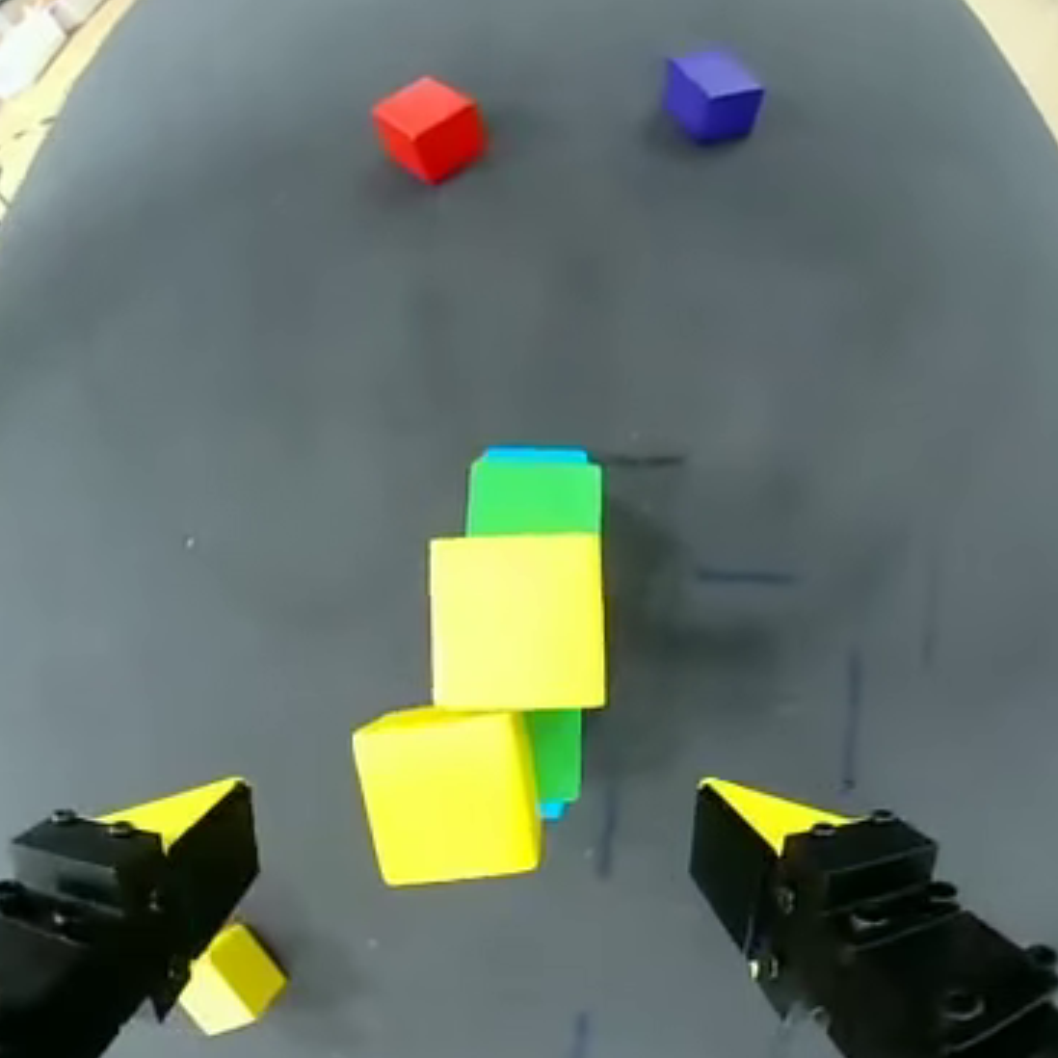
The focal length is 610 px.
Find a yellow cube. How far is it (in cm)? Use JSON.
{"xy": [518, 602], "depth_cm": 10.6}
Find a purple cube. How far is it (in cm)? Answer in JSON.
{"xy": [712, 96], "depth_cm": 17.4}
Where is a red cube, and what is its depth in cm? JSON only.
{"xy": [429, 125], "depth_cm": 18.5}
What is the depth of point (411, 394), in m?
0.205
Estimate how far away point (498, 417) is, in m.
0.201
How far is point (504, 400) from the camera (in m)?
0.201
